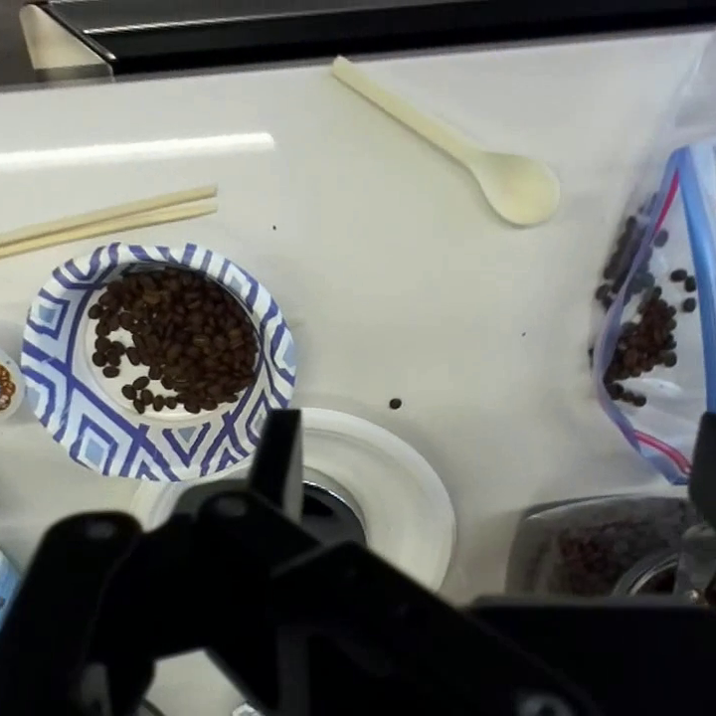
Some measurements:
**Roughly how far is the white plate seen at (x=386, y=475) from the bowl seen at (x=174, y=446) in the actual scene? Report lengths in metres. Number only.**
0.139

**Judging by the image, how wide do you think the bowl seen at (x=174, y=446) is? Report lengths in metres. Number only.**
0.148

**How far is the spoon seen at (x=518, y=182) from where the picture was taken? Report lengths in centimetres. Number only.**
41.3

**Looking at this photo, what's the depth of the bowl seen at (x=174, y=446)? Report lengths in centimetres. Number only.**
45.4

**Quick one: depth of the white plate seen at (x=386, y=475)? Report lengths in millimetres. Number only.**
487

